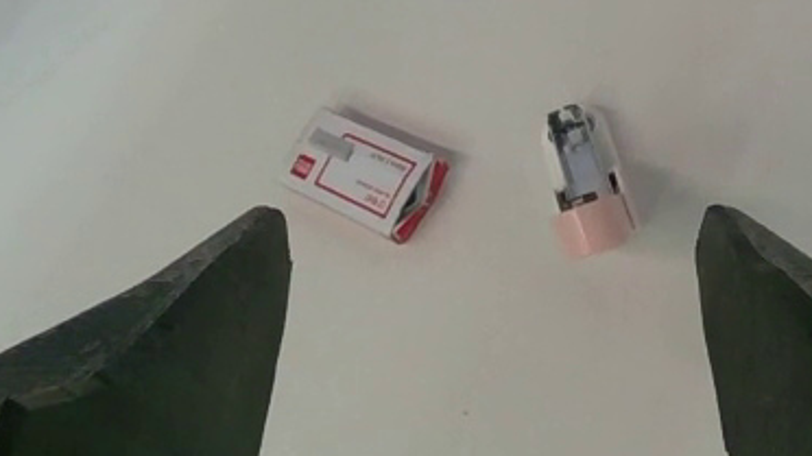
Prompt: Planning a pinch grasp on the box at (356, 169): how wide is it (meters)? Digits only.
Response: 0.039

